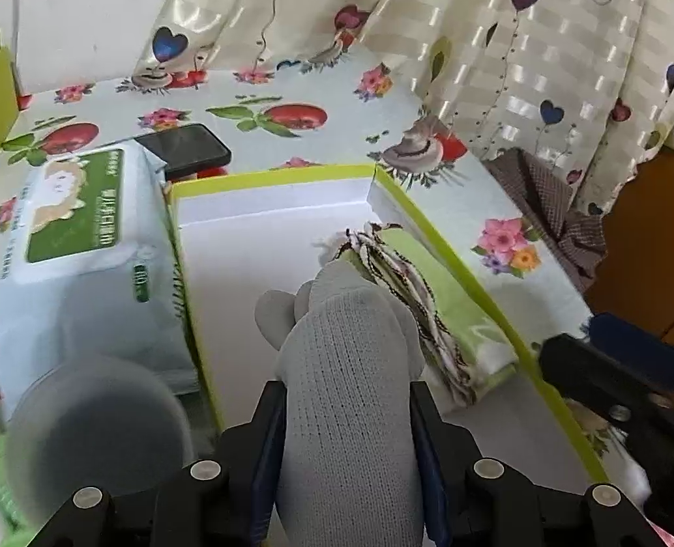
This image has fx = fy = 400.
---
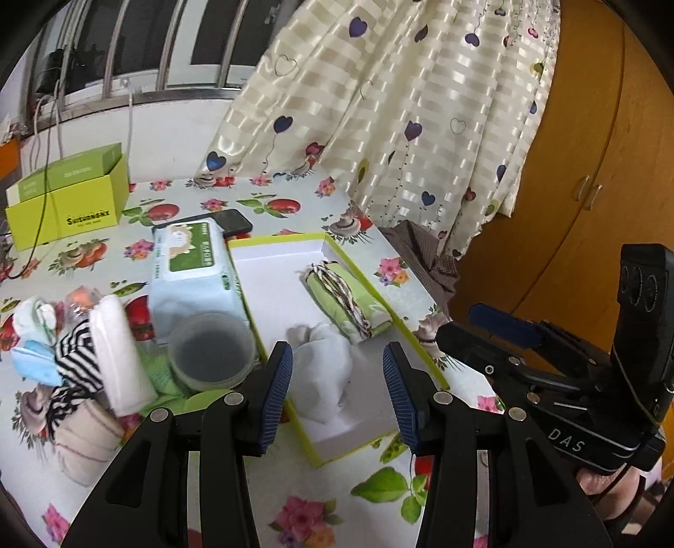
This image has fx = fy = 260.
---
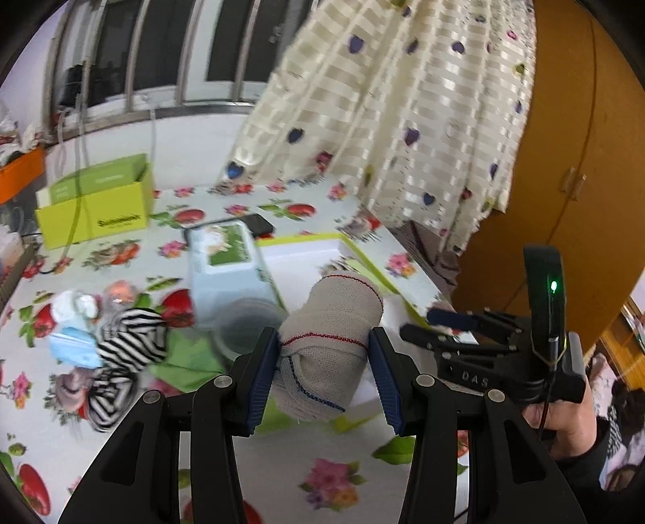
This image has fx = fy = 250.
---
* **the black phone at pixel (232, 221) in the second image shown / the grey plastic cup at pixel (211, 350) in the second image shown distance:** 272 millimeters.
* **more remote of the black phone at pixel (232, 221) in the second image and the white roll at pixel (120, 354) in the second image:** The black phone.
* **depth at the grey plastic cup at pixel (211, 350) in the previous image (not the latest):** 184 millimeters.
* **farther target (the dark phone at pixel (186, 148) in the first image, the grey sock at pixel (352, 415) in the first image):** The dark phone.
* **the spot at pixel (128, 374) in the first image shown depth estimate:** 120 millimeters.
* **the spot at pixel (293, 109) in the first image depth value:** 425 millimeters.
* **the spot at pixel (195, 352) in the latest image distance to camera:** 211 millimeters.
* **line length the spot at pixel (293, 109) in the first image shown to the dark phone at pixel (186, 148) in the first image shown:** 157 millimeters.
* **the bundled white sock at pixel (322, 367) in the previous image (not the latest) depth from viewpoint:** 209 millimeters.
